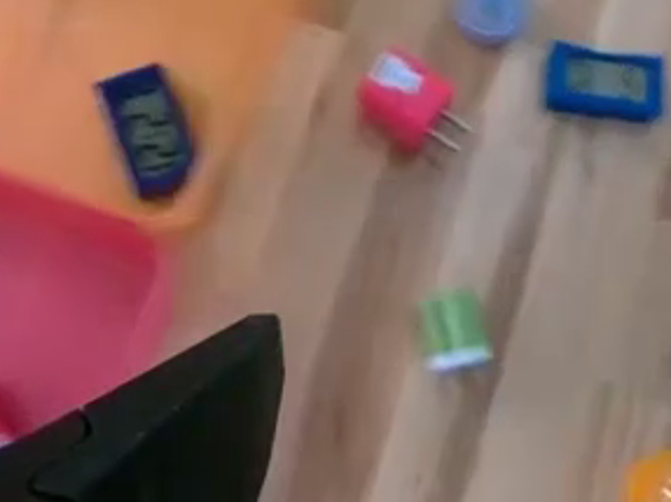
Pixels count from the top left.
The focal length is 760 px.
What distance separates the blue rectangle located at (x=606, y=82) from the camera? 38.6 centimeters from the camera.
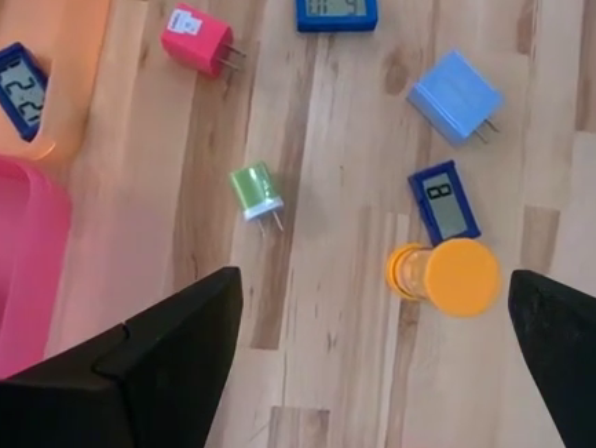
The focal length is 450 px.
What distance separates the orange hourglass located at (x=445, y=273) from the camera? 24.2 centimeters from the camera.
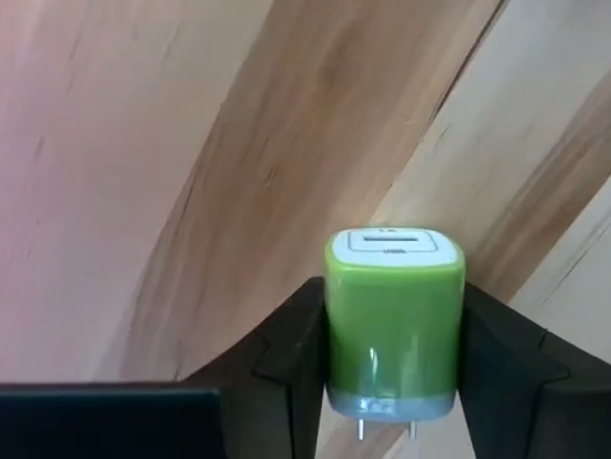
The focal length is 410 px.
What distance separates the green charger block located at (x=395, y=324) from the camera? 8.0 centimeters from the camera.
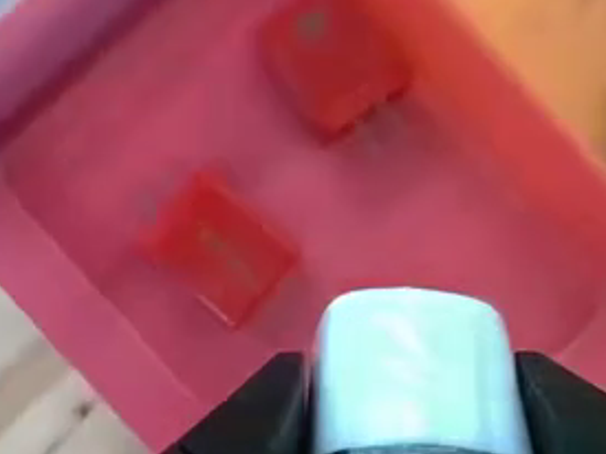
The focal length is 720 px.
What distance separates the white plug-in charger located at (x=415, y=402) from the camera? 8.4 centimeters from the camera.
